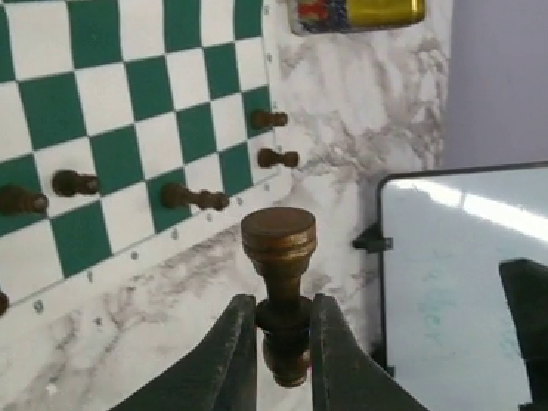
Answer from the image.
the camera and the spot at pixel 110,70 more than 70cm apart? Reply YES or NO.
NO
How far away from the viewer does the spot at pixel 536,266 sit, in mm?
280mm
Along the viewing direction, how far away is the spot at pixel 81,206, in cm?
37.6cm
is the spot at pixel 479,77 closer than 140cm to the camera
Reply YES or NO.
YES
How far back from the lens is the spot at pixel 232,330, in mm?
116mm
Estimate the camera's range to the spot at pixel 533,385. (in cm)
31.2cm
